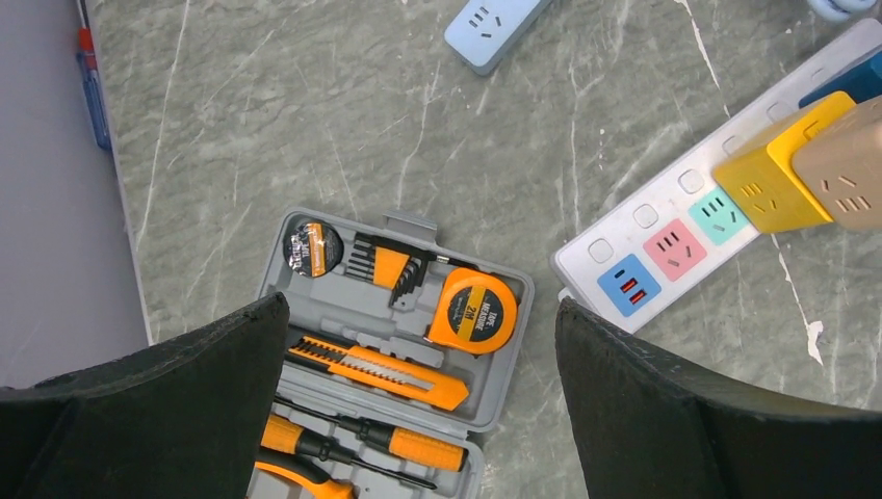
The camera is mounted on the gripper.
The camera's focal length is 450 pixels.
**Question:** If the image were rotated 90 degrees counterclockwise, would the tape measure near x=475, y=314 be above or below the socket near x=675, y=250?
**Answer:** below

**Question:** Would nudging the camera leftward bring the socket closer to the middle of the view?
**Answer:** no

